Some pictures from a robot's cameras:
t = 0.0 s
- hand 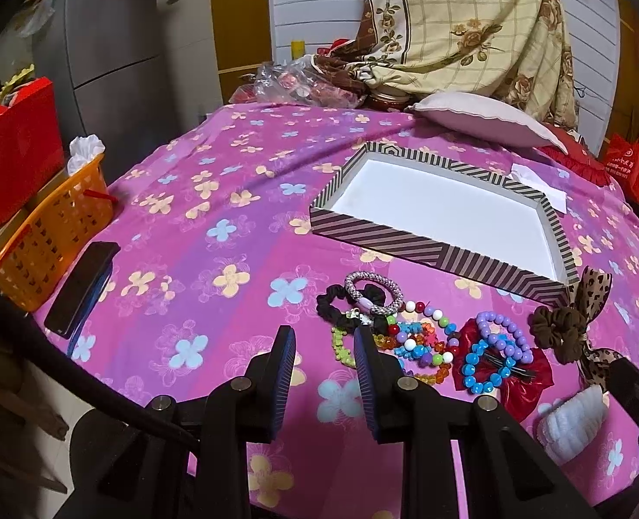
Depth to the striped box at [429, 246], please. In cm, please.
25.1 cm
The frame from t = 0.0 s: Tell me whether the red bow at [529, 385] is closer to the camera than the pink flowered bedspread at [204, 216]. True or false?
true
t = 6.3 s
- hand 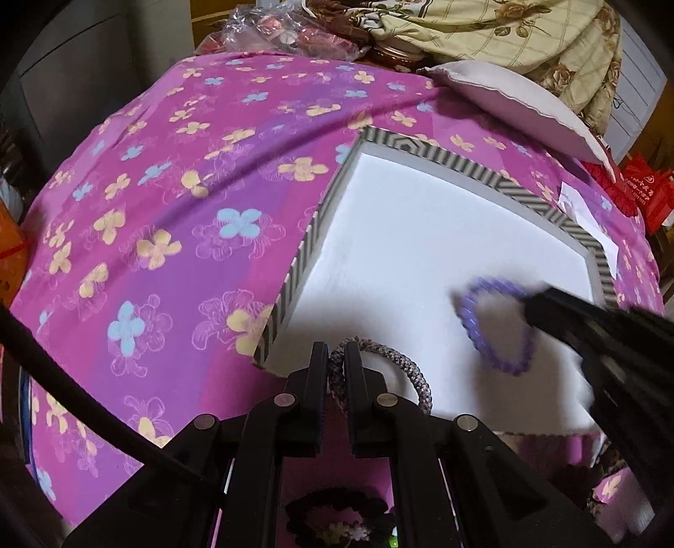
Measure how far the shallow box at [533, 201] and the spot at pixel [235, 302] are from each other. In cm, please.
31.5 cm
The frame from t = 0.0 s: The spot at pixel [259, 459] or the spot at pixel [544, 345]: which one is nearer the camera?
the spot at pixel [259, 459]
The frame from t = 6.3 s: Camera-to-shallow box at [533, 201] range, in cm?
22.0 cm
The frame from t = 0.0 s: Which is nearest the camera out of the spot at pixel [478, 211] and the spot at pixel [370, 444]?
the spot at pixel [370, 444]
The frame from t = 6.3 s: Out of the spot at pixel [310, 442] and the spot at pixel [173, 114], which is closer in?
the spot at pixel [310, 442]
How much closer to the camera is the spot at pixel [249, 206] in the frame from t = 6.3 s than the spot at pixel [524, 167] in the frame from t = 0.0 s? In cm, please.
23.0 cm
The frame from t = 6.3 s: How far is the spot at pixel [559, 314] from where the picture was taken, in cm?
9.0 cm
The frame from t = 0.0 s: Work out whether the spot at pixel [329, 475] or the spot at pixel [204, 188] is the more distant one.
the spot at pixel [204, 188]
